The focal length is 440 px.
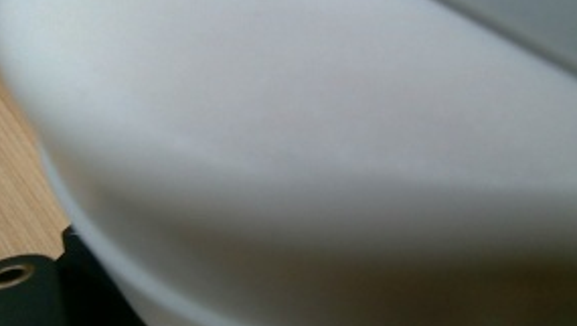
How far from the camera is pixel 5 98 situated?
0.710 ft

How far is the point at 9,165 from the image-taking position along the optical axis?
0.617 ft

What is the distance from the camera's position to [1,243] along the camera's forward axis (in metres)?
0.16

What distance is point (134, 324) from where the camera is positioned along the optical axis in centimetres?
7.8

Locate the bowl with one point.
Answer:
[355, 169]

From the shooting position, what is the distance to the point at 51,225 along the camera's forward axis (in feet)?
0.55

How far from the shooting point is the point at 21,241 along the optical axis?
16.4cm
